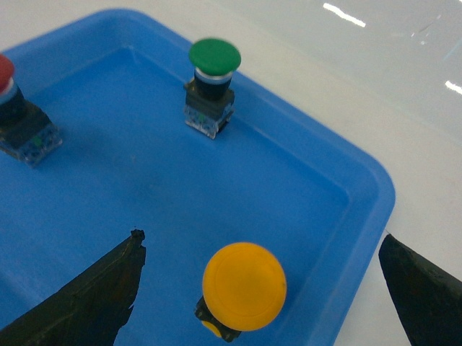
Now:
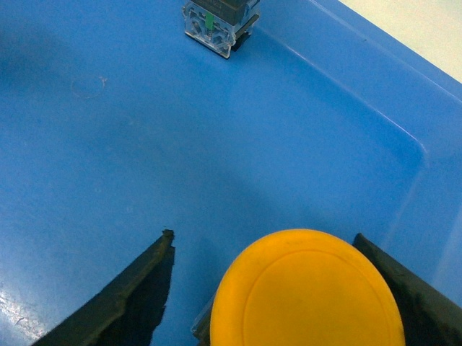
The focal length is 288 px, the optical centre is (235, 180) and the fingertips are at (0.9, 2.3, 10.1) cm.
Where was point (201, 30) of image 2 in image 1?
[195, 121]
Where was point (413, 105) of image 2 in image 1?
[337, 166]
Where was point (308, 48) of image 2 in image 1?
[267, 128]
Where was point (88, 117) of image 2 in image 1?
[124, 182]
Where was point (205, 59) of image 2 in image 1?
[199, 140]
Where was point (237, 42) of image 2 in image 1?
[219, 129]
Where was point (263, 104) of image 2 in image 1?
[239, 167]
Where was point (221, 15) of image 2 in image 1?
[208, 115]
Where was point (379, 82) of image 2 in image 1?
[315, 151]
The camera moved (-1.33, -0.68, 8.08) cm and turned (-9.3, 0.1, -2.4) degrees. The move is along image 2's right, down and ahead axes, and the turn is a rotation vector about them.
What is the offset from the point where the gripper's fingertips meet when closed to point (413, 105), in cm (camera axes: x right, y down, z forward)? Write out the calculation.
Match in image 1: (337, 166)
Lens distortion: small
Corrected for the turn = (337, 166) rotated by (9.3, -0.1, 2.4) degrees = (340, 123)
Parallax in x = 340 - 413 = -73 px
Pixels from centre = 340 - 235 = 105 px
Depth = (focal length * move right - pixels from centre * move ahead) / parallax = (288 * (-1.33) - 105 * 8.08) / (-73) = (-383.04 - 848.4) / (-73) = -1231.44 / (-73) = 16.9 cm
Right of the camera ≈ 10.6 cm
Down from the camera ≈ -4.5 cm
Offset = (right, down, depth) - fingertips = (10.6, -4.5, 16.9) - (0.9, 2.3, 10.1) = (9.7, -6.8, 6.8) cm
Between the fingers? no
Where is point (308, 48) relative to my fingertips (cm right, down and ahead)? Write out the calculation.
Match in image 1: (267, 128)
Lens distortion: small
Corrected for the turn = (267, 128) rotated by (9.3, -0.1, 2.4) degrees = (271, 79)
Parallax in x = 271 - 308 = -37 px
Pixels from centre = 271 - 235 = 36 px
Depth = (focal length * move right - pixels from centre * move ahead) / parallax = (288 * (-1.33) - 36 * 8.08) / (-37) = (-383.04 - 290.88) / (-37) = -673.92 / (-37) = 18.2 cm
Right of the camera ≈ 4.7 cm
Down from the camera ≈ -8.5 cm
Offset = (right, down, depth) - fingertips = (4.7, -8.5, 18.2) - (0.9, 2.3, 10.1) = (3.8, -10.8, 8.1) cm
Between the fingers? no
